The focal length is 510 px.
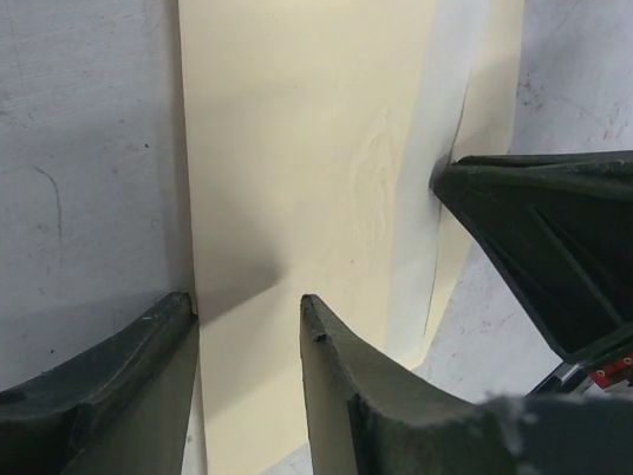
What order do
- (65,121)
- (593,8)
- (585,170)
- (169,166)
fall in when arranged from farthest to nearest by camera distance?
1. (593,8)
2. (585,170)
3. (169,166)
4. (65,121)

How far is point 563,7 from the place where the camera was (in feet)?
0.750

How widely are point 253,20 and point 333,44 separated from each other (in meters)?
0.029

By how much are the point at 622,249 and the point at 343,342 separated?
0.369 feet

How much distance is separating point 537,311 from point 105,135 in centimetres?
15.4

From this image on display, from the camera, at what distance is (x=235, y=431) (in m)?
0.187

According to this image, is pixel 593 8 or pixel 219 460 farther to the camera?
pixel 593 8

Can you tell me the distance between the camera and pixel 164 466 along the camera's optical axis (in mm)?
104

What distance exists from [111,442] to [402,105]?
0.145 meters

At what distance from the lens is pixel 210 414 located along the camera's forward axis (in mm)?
173

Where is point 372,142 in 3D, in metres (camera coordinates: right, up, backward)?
(0.018, 0.032, -0.177)

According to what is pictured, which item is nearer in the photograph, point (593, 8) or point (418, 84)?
point (418, 84)

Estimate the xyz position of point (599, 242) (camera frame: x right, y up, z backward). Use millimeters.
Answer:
(90, -2, -173)

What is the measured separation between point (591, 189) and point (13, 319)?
6.66 inches

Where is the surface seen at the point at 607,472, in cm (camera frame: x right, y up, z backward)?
(1.7, -1.4, -3.2)

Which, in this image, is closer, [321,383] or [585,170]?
[321,383]

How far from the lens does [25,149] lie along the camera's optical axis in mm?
103

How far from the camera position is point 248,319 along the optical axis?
0.167m

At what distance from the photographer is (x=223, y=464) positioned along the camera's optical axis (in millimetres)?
191

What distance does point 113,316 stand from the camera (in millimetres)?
134

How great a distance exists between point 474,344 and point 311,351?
0.735ft

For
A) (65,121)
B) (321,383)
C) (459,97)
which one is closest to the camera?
(321,383)

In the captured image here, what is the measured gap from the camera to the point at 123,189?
0.122m
